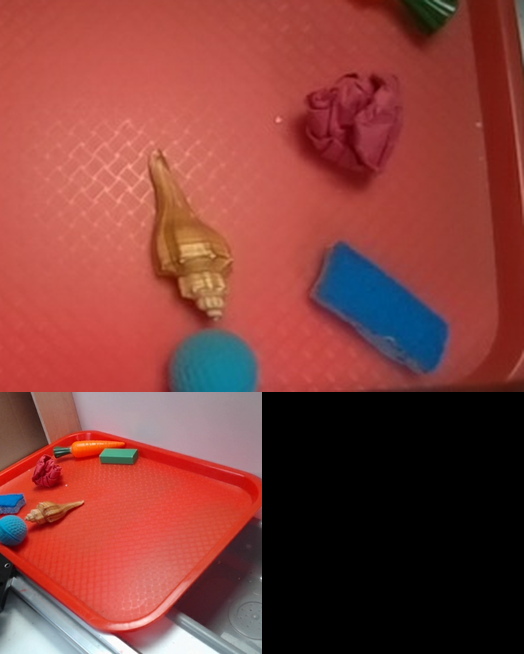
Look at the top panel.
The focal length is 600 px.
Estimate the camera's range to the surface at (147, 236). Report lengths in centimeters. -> It's 28.9 cm away.
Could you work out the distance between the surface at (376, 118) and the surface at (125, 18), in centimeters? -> My estimate is 13.5 cm.
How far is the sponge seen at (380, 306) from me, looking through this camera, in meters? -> The camera is 0.301 m from the sponge seen at (380, 306).
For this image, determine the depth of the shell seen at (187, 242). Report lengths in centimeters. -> Its depth is about 27.3 cm.
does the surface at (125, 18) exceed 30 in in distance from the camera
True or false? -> False.
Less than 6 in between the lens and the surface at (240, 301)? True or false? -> False.
